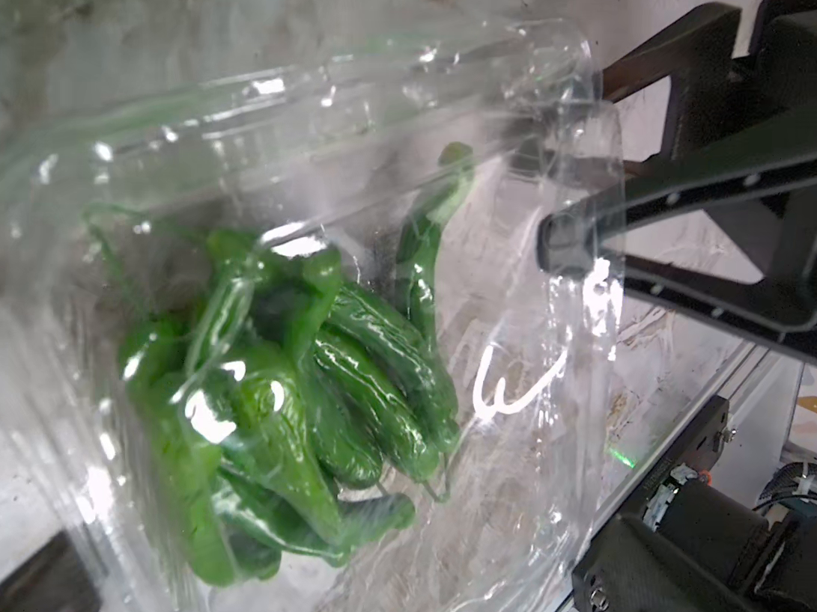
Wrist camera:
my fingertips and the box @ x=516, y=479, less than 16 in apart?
Yep.
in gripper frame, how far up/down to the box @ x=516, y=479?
Down: 5.3 in.
